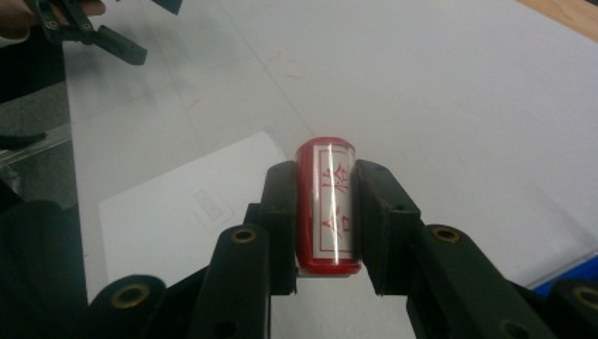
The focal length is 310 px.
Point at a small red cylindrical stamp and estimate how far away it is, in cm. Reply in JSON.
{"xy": [326, 232], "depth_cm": 9.0}
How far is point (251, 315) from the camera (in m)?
0.05
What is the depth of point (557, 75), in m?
0.28
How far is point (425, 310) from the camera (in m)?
0.07
